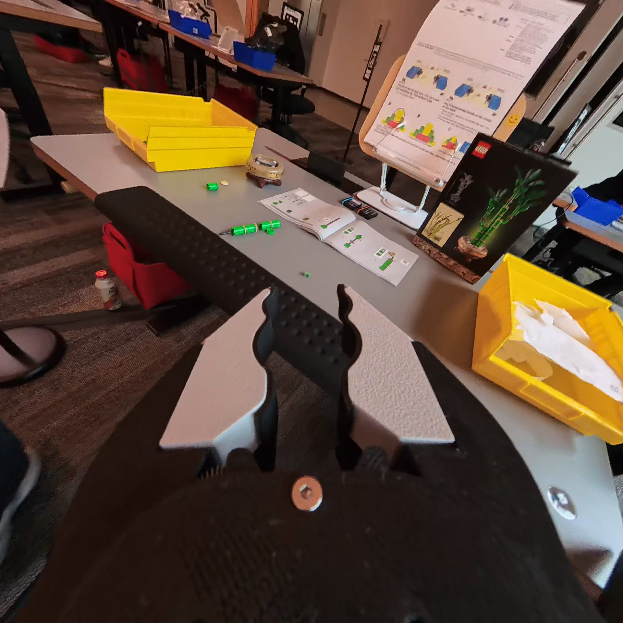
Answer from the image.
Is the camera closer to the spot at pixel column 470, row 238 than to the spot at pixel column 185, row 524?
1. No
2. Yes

1. No

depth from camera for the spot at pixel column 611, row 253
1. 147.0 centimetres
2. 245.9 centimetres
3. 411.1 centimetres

1. 147.0 centimetres

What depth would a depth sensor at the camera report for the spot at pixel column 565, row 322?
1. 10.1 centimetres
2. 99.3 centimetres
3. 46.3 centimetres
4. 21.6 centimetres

3. 46.3 centimetres

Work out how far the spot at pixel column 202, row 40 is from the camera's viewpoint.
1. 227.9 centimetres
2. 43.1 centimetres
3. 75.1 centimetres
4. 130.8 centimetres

1. 227.9 centimetres

